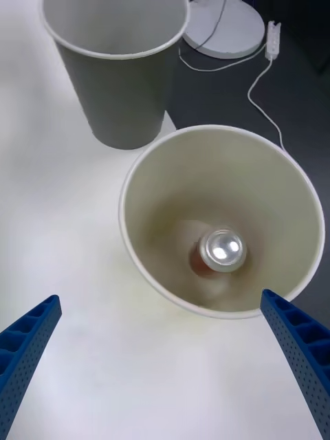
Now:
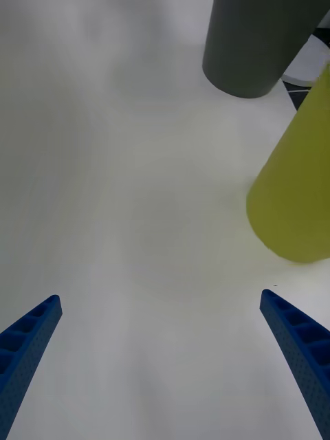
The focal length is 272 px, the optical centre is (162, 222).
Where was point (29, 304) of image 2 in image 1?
out of view
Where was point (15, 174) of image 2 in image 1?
out of view
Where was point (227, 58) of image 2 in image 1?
[99, 126]
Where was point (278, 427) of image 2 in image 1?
out of view
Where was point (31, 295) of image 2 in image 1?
out of view
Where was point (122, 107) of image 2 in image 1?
[19, 199]
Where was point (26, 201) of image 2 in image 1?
out of view
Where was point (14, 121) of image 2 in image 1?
out of view
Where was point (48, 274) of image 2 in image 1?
out of view
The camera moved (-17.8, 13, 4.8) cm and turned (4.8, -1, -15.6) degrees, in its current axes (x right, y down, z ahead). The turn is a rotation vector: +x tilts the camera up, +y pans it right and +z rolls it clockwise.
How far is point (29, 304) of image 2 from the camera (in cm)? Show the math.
Match in image 1: out of view, so can't triangulate
Estimated depth ≈ 31.0 cm
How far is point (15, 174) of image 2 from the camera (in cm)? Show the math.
Match in image 1: out of view, so can't triangulate
Estimated depth ≈ 37.5 cm
